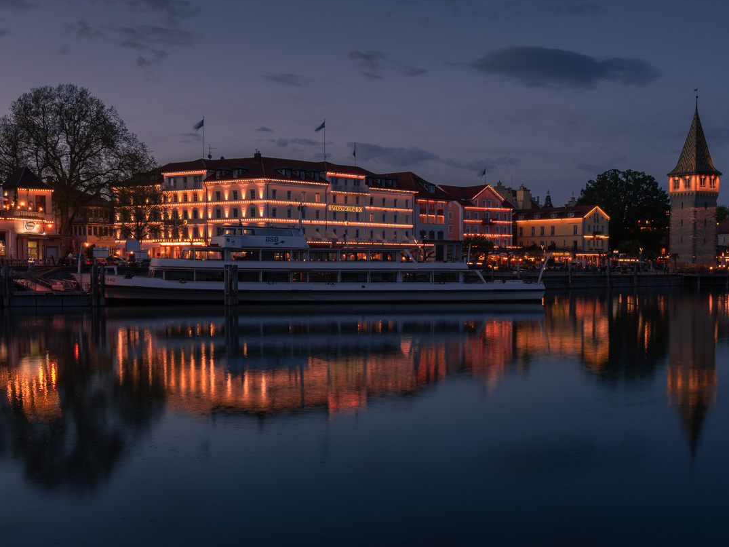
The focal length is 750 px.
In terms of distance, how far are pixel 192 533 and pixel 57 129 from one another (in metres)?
54.3

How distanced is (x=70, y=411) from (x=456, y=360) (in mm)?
14167

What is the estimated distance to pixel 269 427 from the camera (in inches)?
612

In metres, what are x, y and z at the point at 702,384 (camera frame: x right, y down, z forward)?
(10.00, 3.31, 22.97)

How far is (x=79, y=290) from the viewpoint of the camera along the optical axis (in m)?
48.3

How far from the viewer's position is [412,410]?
1775 cm

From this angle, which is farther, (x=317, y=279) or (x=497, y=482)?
(x=317, y=279)

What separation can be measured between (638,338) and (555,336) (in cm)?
385

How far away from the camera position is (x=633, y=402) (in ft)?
64.9

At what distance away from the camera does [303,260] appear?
174ft

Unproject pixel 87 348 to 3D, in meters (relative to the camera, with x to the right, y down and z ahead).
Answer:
(-10.71, 2.90, 28.21)

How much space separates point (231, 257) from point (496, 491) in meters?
41.6

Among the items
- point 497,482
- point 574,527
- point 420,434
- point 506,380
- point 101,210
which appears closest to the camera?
point 574,527

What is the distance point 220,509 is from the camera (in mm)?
10542

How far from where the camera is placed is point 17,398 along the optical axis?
717 inches

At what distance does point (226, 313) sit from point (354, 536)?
3601 cm

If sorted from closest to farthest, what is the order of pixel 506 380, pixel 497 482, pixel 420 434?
pixel 497 482 < pixel 420 434 < pixel 506 380

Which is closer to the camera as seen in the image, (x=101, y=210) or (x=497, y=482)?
(x=497, y=482)

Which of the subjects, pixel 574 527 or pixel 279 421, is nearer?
pixel 574 527

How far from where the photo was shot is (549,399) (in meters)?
19.9

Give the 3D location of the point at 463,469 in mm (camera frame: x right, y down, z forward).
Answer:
(1686, 3373, 12931)

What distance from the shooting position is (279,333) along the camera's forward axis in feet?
113

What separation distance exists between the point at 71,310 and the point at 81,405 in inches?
1205
